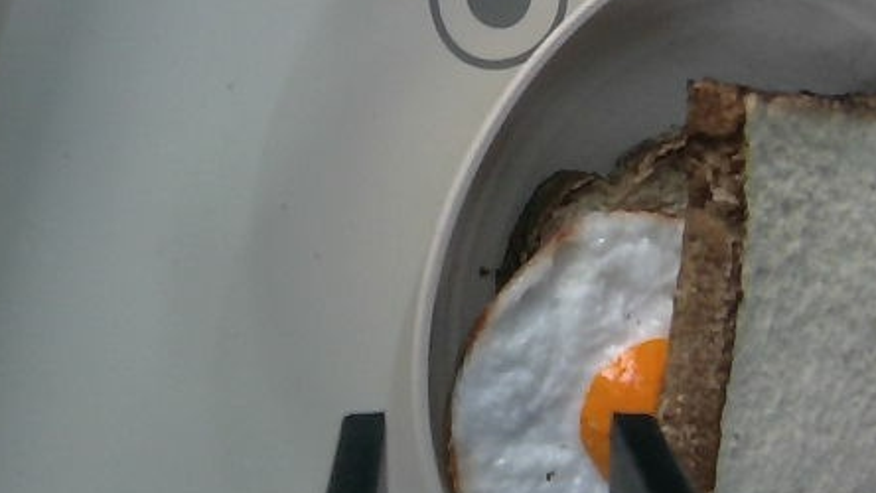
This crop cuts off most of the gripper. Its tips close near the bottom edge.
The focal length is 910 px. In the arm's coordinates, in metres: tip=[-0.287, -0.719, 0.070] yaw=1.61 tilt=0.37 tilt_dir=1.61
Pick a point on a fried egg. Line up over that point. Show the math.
Fried egg: at (567, 348)
Spot straight below the gripper: (381, 356)
Gap right in the picture ≈ 0.035 m
Gap up in the picture ≈ 0.006 m
Picture right, in the arm's axes = (cos(yaw), sin(yaw)) = (cos(1.61), sin(1.61)) = (-0.039, 0.999)
Picture up, in the arm's axes = (-sin(yaw), cos(yaw)) = (-0.999, -0.039)
Move = gap right × picture right + gap up × picture up = 0.035 × (-0.039, 0.999) + 0.006 × (-0.999, -0.039) = (-0.007, 0.035) m
New position = tip + move = (-0.287, -0.719) + (-0.007, 0.035) = (-0.294, -0.684) m
Length of the move = √((-0.007)² + 0.035²) = 0.036 m
Lined up already (within 0.02 m)? 0.036 ≥ 0.02, so no
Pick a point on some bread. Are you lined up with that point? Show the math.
Bread: at (843, 233)
Spot straight below the gripper: (381, 356)
Gap right in the picture ≈ 0.096 m
Gap up in the picture ≈ 0.029 m
Picture right, in the arm's axes = (cos(yaw), sin(yaw)) = (cos(1.61), sin(1.61)) = (-0.039, 0.999)
Picture up, in the arm's axes = (-sin(yaw), cos(yaw)) = (-0.999, -0.039)
Move = gap right × picture right + gap up × picture up = 0.096 × (-0.039, 0.999) + 0.029 × (-0.999, -0.039) = (-0.033, 0.095) m
New position = tip + move = (-0.287, -0.719) + (-0.033, 0.095) = (-0.320, -0.624) m
Length of the move = √((-0.033)² + 0.095²) = 0.101 m
Lined up (within 0.02 m)? 0.101 ≥ 0.02, so no
